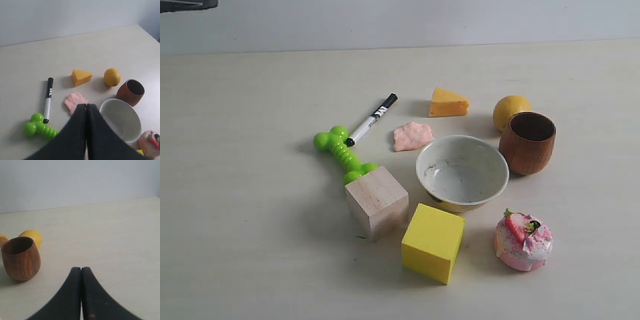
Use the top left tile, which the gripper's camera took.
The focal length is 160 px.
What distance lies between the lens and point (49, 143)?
71 mm

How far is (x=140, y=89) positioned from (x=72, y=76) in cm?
23.1

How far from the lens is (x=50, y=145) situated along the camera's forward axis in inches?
2.70

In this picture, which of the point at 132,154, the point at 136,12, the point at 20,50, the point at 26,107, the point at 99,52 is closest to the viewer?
the point at 132,154

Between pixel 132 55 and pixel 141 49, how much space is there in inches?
3.47

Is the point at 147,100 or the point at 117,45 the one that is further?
the point at 117,45

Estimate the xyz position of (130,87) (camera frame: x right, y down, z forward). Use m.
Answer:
(0.171, 0.027, 0.557)

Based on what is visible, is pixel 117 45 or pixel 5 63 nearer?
pixel 5 63

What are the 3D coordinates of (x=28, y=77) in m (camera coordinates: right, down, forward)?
(-0.160, -0.009, 0.522)

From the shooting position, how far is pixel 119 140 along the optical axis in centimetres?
7.4

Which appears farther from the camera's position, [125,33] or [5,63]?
[125,33]

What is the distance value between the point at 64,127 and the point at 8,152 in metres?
0.357

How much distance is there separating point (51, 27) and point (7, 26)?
158 mm

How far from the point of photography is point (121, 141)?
0.074m

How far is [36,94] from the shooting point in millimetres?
491

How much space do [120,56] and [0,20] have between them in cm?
48.6

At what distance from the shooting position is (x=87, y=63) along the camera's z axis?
63.9cm

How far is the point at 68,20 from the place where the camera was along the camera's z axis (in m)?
0.646

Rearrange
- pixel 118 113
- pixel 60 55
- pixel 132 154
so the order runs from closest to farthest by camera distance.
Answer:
1. pixel 132 154
2. pixel 118 113
3. pixel 60 55

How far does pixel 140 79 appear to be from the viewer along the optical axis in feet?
2.190

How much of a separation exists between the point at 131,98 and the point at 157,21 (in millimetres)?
851

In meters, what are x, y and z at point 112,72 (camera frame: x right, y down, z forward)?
(0.114, -0.027, 0.565)

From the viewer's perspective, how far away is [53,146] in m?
0.068
